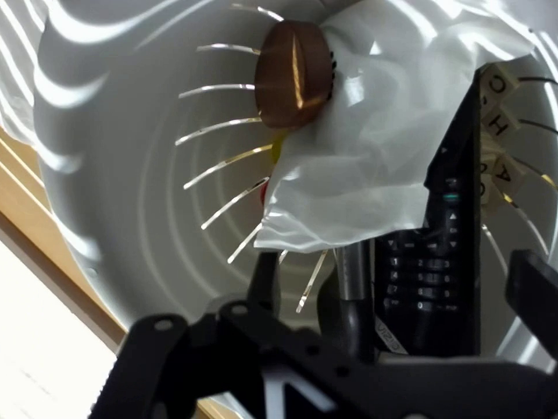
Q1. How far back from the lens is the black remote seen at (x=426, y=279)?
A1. That's 208 mm.

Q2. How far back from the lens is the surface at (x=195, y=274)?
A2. That's 261 mm.

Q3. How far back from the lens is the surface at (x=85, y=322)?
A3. That's 480 mm.

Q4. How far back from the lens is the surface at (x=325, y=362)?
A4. That's 87 mm.

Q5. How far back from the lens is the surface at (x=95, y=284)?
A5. That's 227 mm.

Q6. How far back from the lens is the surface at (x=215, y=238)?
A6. That's 279 mm.

